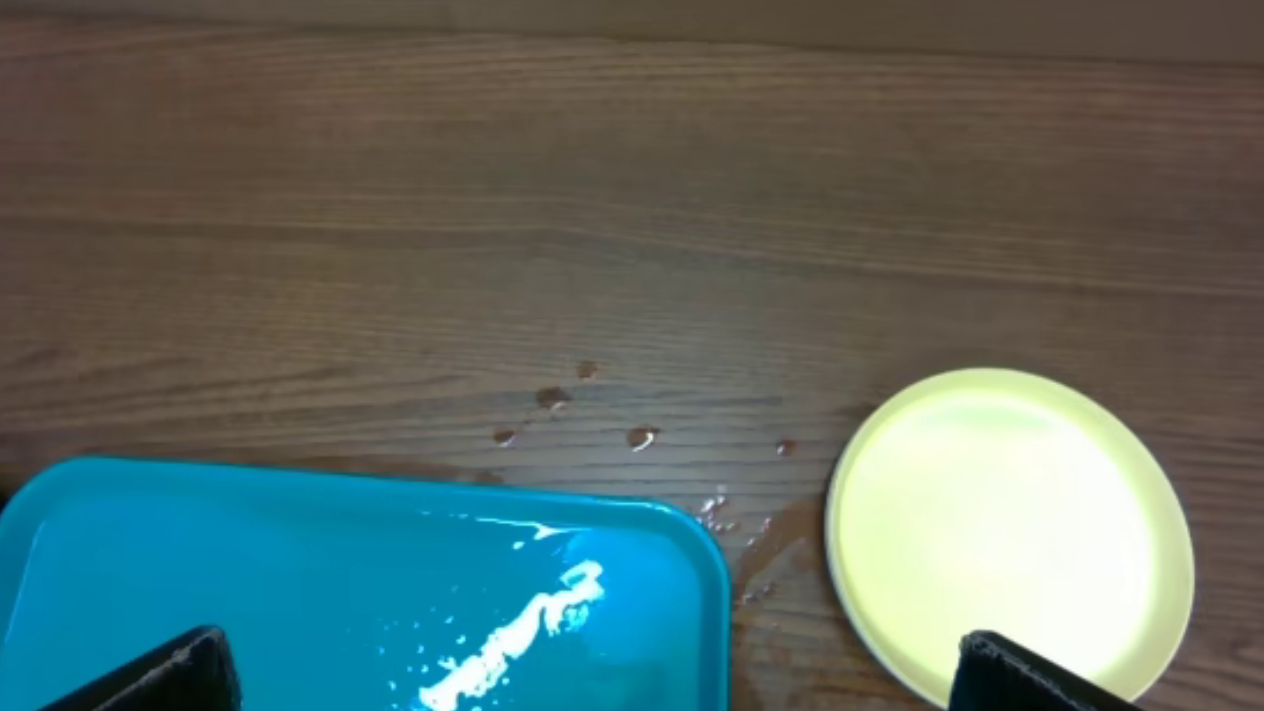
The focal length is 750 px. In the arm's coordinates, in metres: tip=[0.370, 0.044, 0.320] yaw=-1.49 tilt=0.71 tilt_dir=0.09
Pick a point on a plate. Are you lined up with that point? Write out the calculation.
Plate: pixel (1008, 533)
Spot straight below the gripper: (601, 628)
Offset right in the image: about 0.225 m
Offset up in the image: about 0.049 m
Image right, in the arm's axes = (cos(yaw), sin(yaw)) = (cos(-1.49), sin(-1.49)) = (0.081, -0.997)
Image up, in the arm's axes = (-sin(yaw), cos(yaw)) = (0.997, 0.081)
Move = offset right * image right + offset up * image up = 0.225 * (0.081, -0.997) + 0.049 * (0.997, 0.081) = (0.067, -0.220) m
Goal = tip + move = (0.370, 0.044) + (0.067, -0.220) = (0.437, -0.176) m
Length of the move = sqrt(0.067^2 + (-0.220)^2) = 0.230 m
Lined up (within 0.02 m)? 0.230 >= 0.02, so no
